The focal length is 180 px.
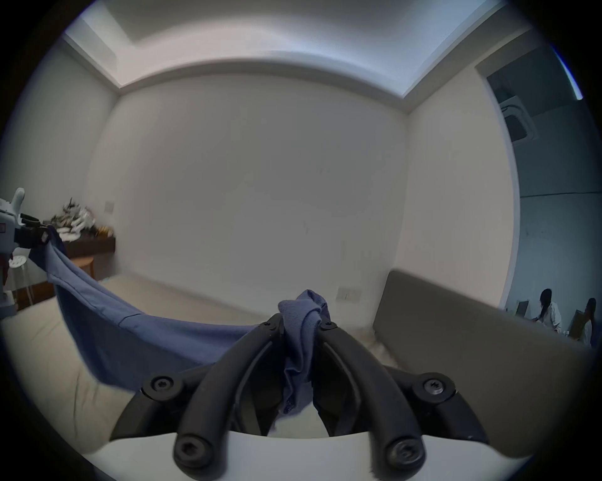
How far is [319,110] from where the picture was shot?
1071 mm

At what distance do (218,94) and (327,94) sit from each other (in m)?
0.87

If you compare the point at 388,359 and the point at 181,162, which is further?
the point at 181,162

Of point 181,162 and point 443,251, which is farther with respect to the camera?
point 181,162

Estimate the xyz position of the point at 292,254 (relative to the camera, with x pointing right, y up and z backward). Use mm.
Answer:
(-55, -84, -1115)

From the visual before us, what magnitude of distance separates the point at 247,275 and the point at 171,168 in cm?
97.0

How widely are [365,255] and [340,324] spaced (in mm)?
532

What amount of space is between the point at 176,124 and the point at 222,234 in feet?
3.33

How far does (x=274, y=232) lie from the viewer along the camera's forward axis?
109.8 cm

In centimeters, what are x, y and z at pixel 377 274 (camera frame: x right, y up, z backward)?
(53.6, -23.8, -116.8)

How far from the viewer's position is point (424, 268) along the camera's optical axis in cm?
85.7

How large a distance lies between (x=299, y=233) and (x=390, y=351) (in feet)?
3.08

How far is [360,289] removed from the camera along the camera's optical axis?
3.824 ft

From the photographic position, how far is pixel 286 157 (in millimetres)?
1075

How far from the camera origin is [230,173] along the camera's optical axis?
105.3 centimetres

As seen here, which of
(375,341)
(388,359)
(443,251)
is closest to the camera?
(443,251)

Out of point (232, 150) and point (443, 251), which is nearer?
point (443, 251)

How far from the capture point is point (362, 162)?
3.658 feet

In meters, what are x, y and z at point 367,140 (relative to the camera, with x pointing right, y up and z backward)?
(0.489, 0.733, -1.110)

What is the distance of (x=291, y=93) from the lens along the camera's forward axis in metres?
1.05

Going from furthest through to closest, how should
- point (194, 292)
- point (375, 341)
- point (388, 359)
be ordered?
1. point (194, 292)
2. point (375, 341)
3. point (388, 359)

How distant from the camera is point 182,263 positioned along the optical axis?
1.06m

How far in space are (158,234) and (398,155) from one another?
1908 millimetres
